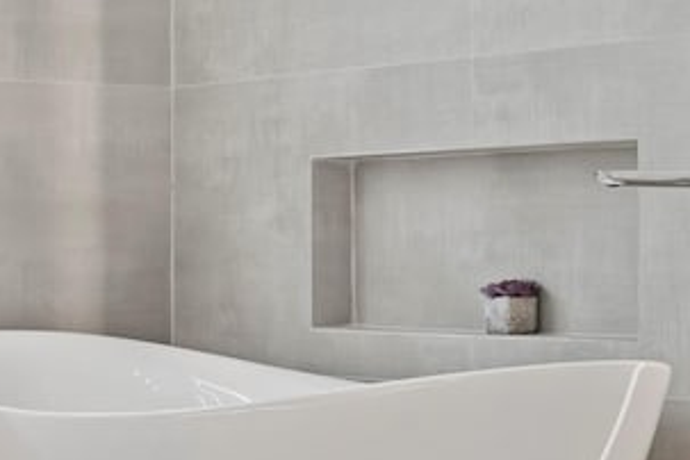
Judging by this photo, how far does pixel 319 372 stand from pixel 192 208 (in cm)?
57

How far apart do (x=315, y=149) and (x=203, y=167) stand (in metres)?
0.40

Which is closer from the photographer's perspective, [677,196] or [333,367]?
[677,196]

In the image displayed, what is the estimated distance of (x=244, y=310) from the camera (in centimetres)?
398

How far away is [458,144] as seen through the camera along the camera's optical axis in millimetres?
3461

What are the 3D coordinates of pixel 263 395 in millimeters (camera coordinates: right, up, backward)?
(-163, -327, -3656)

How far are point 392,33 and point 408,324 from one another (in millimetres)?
576

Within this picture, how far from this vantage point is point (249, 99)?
13.0 feet

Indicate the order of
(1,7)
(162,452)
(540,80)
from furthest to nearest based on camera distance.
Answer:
(1,7) → (540,80) → (162,452)

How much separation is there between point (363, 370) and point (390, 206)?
34cm

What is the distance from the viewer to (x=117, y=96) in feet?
13.5

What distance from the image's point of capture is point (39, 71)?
399cm

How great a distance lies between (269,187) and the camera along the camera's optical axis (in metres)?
3.91

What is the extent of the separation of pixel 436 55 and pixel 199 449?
3.74 feet

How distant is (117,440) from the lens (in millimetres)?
2782

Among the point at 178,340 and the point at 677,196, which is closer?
the point at 677,196

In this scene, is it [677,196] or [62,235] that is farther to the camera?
[62,235]

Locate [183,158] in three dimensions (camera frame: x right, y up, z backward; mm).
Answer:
(-363, 161, -4164)

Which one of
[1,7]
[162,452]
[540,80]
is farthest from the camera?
[1,7]

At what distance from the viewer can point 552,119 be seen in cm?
328

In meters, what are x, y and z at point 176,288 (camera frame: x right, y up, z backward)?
(-0.38, -0.13, -4.17)

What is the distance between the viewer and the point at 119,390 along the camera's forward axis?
3.80 m

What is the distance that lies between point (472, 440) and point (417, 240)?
1151 millimetres
